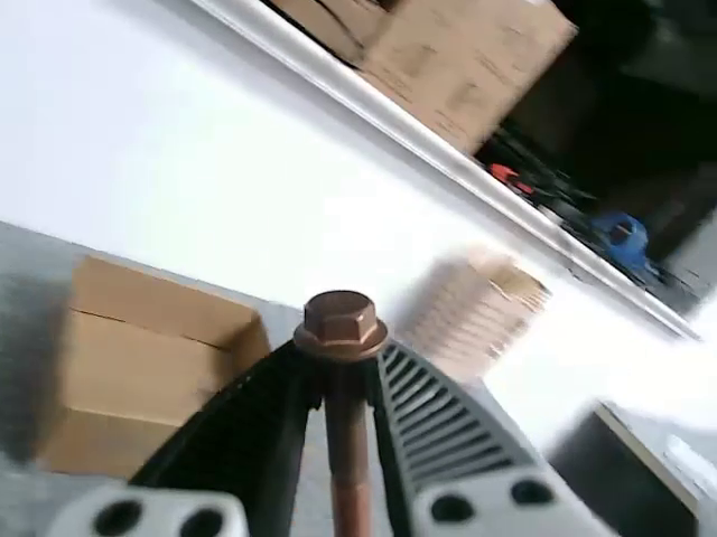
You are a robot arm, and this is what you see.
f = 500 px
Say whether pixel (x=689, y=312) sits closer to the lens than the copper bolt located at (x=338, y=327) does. no
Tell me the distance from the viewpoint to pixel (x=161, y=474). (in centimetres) 8 cm
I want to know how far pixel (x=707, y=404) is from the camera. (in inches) 65 in
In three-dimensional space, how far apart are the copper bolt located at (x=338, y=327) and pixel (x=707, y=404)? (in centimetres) 195 cm
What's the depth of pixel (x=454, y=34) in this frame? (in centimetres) 61 cm
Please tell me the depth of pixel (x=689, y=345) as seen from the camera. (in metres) 1.34 m
